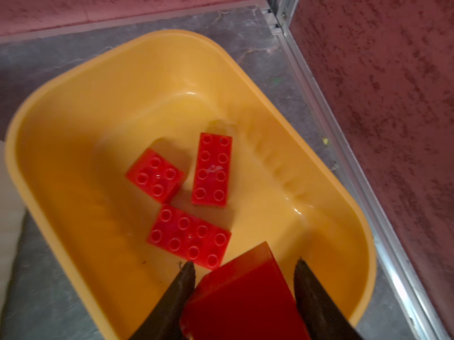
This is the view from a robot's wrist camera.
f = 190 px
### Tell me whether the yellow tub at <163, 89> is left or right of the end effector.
Left

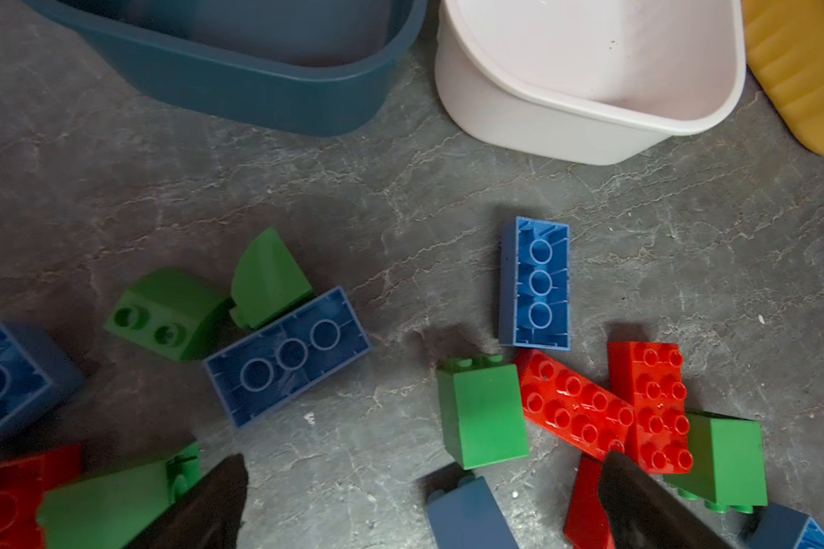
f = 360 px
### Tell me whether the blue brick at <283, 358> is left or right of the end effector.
Left

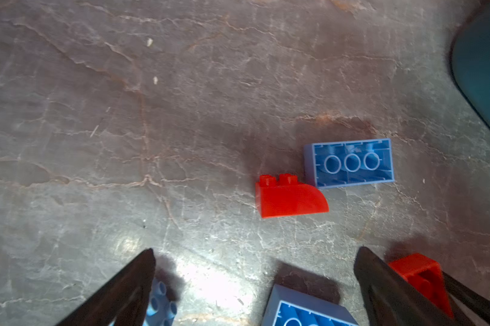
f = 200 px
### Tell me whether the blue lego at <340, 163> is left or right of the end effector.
Right

